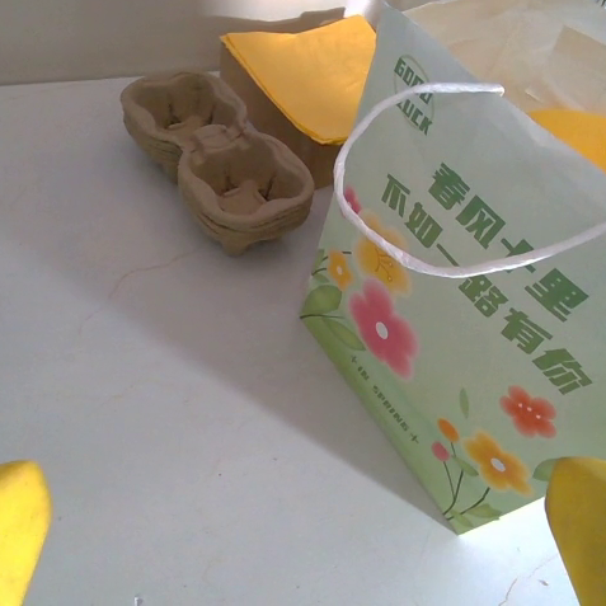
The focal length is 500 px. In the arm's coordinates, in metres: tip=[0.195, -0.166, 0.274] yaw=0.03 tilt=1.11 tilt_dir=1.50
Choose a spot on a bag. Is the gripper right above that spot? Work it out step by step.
Bag: pixel (491, 301)
Going straight down, the gripper lands: below the image
Gap right in the image ~ 0.109 m
Gap up in the image ~ 0.113 m
Image right, in the arm's axes = (cos(yaw), sin(yaw)) = (cos(0.03), sin(0.03)) = (1.000, 0.030)
Image up, in the arm's axes = (-sin(yaw), cos(yaw)) = (-0.030, 1.000)
Move = gap right * image right + gap up * image up = 0.109 * (1.000, 0.030) + 0.113 * (-0.030, 1.000) = (0.106, 0.116) m
New position = tip + move = (0.195, -0.166) + (0.106, 0.116) = (0.301, -0.050) m
Distance to move = sqrt(0.106**2 + 0.116**2) = 0.157 m
Lined up (within 0.02 m)? 0.157 >= 0.02, so no
